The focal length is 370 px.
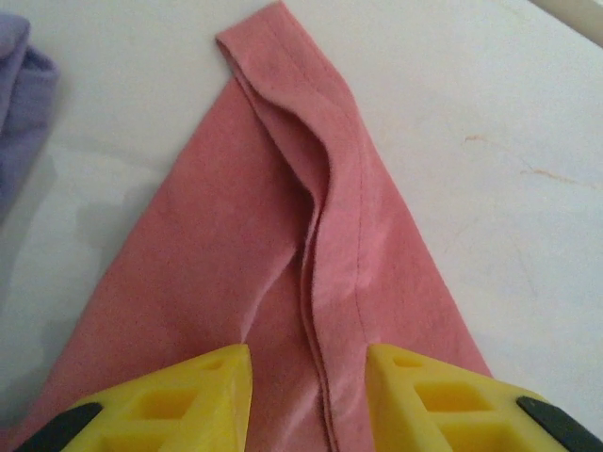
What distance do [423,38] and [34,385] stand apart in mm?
165

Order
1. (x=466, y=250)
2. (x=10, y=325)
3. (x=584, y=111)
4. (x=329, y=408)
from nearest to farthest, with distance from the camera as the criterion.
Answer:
(x=10, y=325)
(x=329, y=408)
(x=466, y=250)
(x=584, y=111)

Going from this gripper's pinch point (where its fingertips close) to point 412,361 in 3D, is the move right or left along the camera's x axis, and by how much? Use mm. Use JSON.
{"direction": "right", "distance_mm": 22}

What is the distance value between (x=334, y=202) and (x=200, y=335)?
5.5 centimetres

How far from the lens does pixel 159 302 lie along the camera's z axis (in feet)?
0.323

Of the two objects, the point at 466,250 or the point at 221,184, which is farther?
the point at 466,250

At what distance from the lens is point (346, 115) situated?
121 mm

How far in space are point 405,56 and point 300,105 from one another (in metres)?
0.051

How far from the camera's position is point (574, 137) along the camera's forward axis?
171mm

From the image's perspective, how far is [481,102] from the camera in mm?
149

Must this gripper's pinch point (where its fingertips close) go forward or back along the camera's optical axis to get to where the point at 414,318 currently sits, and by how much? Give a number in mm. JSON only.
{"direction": "forward", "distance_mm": 36}

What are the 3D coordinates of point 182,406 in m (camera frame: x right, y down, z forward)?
(-0.024, 0.036, 0.072)

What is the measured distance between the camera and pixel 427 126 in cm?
13.9

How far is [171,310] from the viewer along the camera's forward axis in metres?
0.099

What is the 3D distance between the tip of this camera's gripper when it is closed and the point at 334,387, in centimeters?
2.4

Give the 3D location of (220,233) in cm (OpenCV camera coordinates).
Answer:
(-2.3, 0.2, 10.6)

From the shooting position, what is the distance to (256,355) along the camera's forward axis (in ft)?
0.348

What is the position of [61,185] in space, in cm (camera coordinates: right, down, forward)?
(-6.2, -1.0, 9.4)

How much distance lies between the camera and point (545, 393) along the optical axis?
164mm

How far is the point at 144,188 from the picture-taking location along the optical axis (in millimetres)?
102

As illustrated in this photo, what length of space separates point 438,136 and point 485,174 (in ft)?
0.092

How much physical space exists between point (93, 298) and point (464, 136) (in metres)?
0.139

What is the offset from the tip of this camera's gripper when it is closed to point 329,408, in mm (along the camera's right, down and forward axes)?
(7, 20, 17)

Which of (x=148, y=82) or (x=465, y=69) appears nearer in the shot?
(x=148, y=82)

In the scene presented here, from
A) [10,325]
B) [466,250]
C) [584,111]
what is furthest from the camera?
[584,111]

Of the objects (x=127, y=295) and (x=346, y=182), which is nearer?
(x=127, y=295)
